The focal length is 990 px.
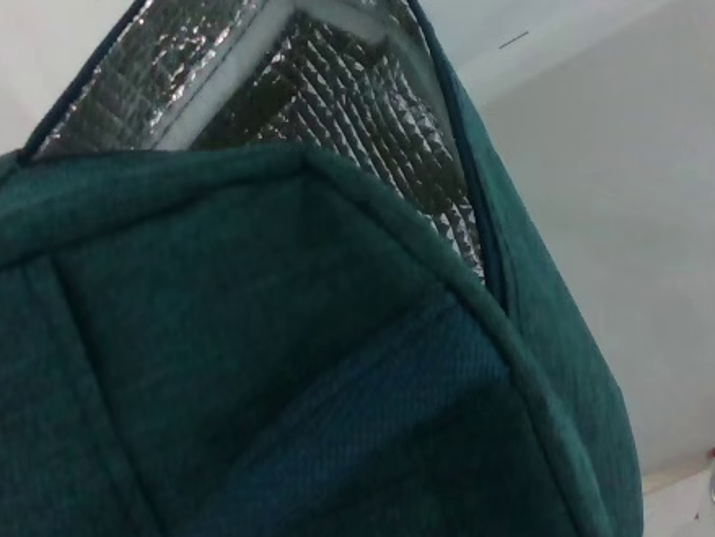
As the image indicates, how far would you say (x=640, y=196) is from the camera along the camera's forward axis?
4.880ft

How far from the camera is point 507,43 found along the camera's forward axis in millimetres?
1209

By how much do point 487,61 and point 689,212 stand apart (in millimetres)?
435

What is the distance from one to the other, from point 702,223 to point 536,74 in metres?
0.332

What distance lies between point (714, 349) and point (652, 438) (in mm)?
177

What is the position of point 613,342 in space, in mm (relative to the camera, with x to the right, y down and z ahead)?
(399, 116, 1553)

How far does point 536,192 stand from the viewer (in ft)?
5.020

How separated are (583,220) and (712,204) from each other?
18.6cm

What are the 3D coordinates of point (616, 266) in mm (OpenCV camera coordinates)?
(398, -4, 1523)

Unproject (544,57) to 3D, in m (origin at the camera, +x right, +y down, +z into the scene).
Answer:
(0.262, -0.296, 1.381)

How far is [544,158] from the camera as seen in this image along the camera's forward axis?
1515 millimetres

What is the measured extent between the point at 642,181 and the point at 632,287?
0.165 m

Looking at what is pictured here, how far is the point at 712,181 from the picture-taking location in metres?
1.454

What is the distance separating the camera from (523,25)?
1.156 metres

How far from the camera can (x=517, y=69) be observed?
137.4cm

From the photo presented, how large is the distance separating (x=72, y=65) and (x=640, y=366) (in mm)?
1237

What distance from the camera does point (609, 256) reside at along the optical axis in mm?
1521

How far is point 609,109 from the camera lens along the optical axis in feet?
4.829
